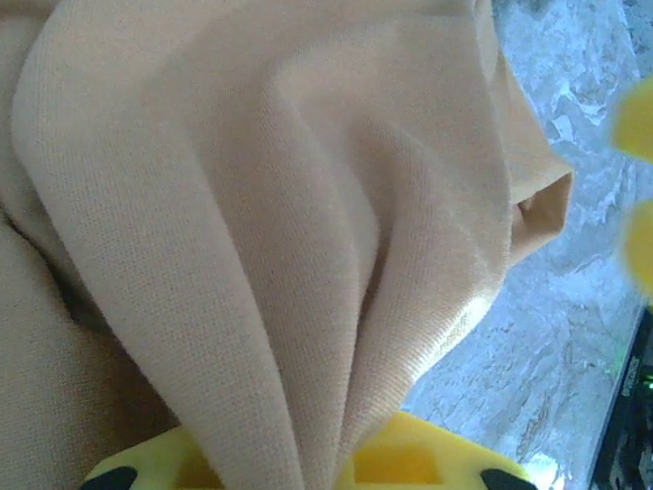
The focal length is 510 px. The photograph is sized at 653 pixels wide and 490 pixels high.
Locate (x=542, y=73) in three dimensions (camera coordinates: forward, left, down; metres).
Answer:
(0.355, -0.149, -0.118)

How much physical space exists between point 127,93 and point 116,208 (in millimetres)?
25

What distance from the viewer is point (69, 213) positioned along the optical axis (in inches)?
2.66

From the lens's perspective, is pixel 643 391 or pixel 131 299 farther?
pixel 643 391

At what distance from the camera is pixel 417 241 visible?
0.083m

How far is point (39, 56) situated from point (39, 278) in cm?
4.1

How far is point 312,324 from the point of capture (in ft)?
0.217

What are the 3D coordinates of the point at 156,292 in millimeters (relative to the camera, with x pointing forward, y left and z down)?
(63, 21, 6)

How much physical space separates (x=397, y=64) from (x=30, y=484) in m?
0.108

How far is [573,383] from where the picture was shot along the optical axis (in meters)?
0.360

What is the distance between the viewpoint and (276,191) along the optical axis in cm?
7.7

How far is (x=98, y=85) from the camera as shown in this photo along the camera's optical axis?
3.16 inches

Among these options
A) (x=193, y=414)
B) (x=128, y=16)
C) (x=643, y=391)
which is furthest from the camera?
(x=643, y=391)

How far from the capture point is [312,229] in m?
0.073

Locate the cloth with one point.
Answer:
(203,171)

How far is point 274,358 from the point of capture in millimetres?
65

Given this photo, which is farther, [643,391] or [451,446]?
[643,391]

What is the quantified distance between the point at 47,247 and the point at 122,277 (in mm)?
41
